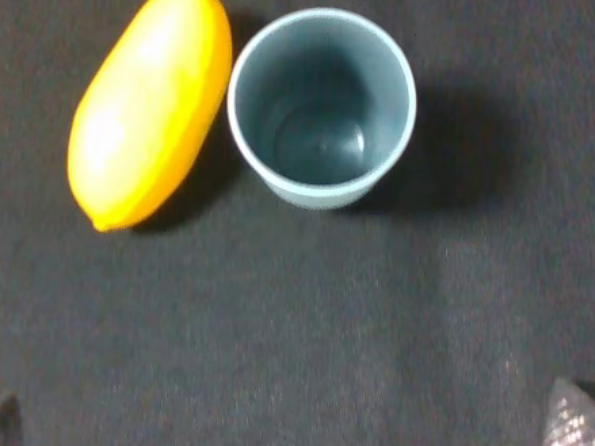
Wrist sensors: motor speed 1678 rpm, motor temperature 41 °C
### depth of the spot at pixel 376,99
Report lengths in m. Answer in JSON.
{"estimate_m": 0.384}

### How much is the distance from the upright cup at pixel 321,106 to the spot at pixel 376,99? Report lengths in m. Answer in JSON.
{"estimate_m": 0.047}

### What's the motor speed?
The motor speed is 1678 rpm.

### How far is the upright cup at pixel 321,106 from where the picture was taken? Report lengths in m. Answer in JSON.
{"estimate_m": 0.424}

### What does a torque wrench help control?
How tightly a bolt is fastened

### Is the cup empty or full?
The cup looks empty.

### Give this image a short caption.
A yellow fruit-like object next to a grey-blue cup on a dark surface.

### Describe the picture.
A smooth yellow, fruit-like object lies beside a grey-blue cup on a dark surface, with parts of what look like gripper fingers at the bottom corners.

